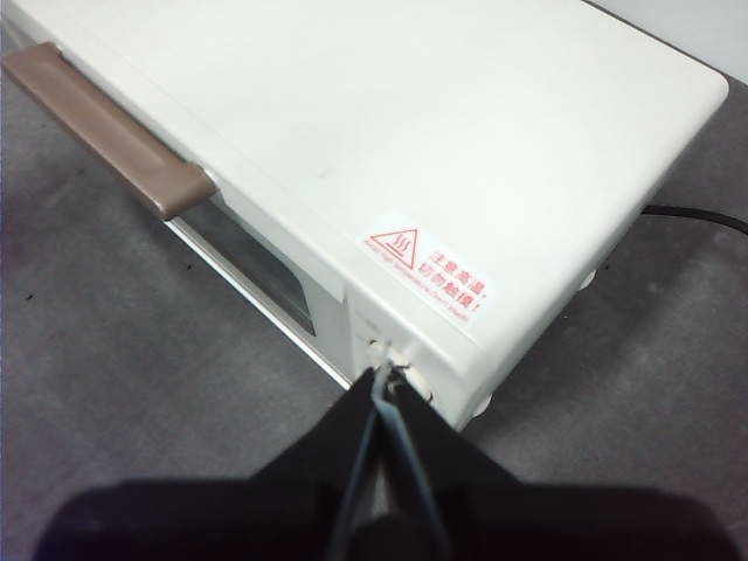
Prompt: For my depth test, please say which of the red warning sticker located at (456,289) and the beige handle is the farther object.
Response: beige handle

